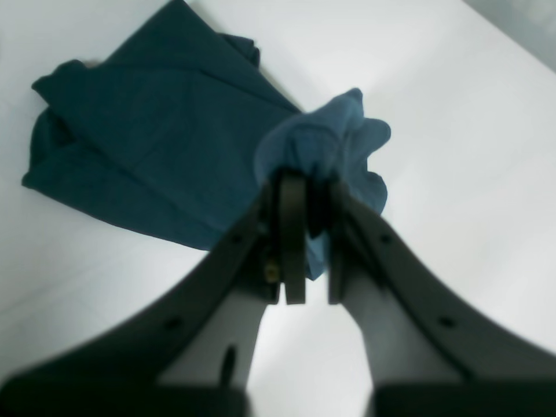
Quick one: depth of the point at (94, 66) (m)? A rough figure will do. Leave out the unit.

0.39

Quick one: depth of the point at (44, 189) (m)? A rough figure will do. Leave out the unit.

0.35

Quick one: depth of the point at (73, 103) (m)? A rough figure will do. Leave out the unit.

0.36

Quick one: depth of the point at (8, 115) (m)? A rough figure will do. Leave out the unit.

0.37

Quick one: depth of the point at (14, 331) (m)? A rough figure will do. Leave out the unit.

0.33

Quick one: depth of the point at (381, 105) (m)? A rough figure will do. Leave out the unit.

0.39

